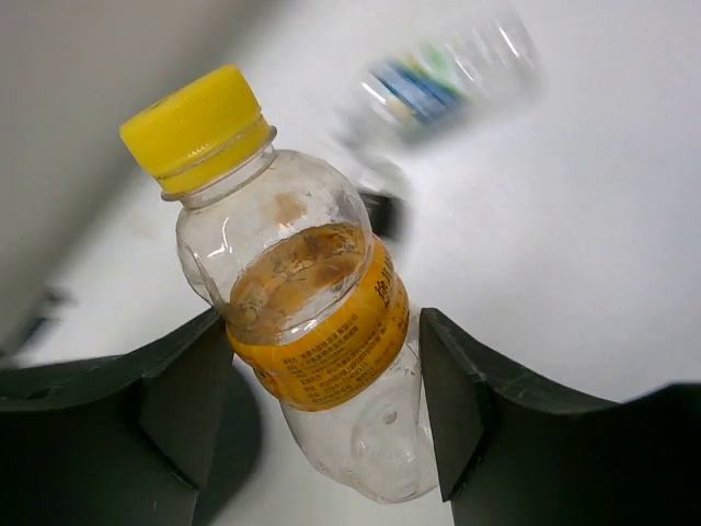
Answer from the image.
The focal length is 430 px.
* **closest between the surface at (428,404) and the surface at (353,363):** the surface at (353,363)
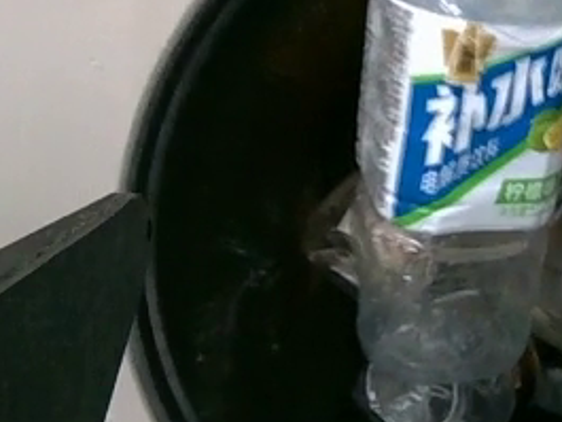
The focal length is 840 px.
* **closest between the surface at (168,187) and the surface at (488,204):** the surface at (488,204)
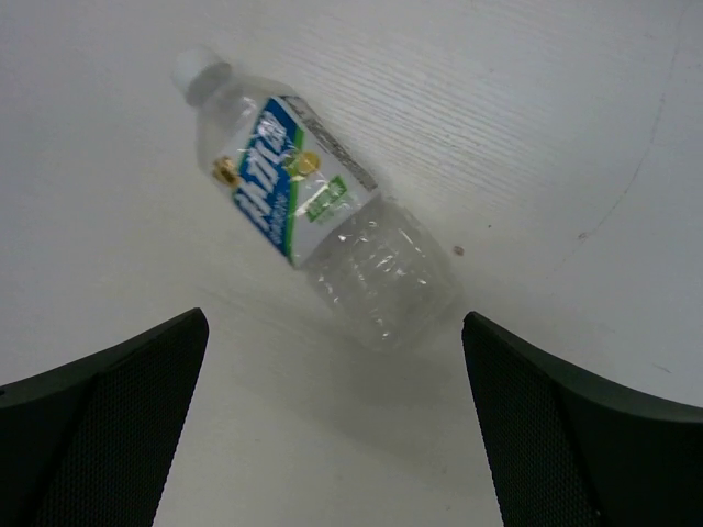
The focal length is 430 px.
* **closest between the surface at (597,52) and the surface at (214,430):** the surface at (597,52)
